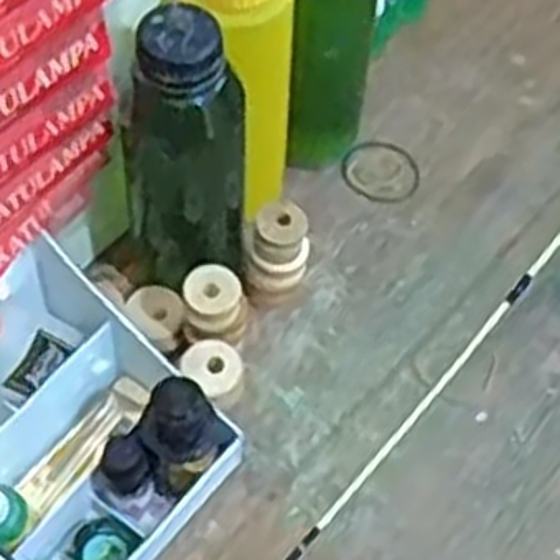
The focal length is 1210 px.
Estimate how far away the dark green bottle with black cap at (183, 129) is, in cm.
64.1
